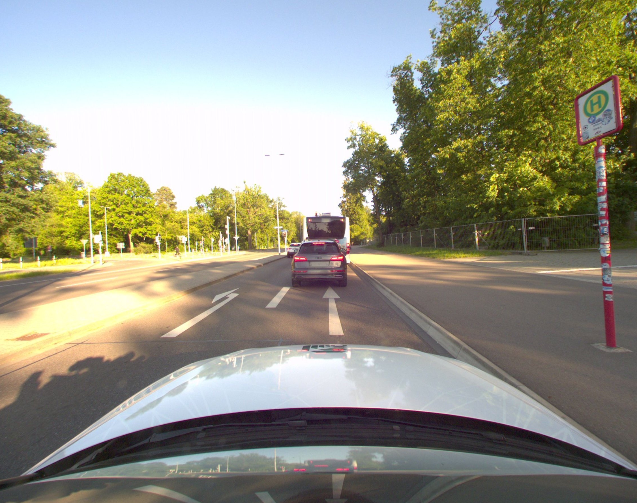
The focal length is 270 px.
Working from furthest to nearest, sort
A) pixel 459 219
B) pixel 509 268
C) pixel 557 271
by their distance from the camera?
pixel 459 219
pixel 509 268
pixel 557 271

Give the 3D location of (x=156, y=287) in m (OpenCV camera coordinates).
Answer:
(-5.20, 1.15, 8.96)

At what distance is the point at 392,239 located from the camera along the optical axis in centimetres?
4483

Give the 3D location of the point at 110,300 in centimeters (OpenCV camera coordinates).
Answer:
(-514, 120, 691)

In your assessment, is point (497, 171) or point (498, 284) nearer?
point (498, 284)

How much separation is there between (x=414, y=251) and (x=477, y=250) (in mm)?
5702

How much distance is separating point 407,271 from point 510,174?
12.8 metres

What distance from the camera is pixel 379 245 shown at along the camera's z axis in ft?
134

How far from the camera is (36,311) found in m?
5.91

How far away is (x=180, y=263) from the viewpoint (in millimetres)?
23920

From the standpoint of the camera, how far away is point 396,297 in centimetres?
671

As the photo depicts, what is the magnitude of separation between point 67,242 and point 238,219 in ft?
148

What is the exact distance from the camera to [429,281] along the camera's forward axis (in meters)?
8.44

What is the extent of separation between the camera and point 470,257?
15.8 m

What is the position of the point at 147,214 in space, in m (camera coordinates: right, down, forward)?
(-44.12, -9.46, 71.26)

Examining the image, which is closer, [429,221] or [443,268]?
[443,268]

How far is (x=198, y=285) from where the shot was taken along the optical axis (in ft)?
31.0

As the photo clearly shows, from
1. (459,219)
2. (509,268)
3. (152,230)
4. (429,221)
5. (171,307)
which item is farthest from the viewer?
(152,230)

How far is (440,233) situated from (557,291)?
23110 millimetres

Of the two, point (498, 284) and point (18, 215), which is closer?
point (498, 284)

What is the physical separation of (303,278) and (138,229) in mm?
75734

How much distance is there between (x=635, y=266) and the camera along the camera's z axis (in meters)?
8.61

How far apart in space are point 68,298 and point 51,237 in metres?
87.9
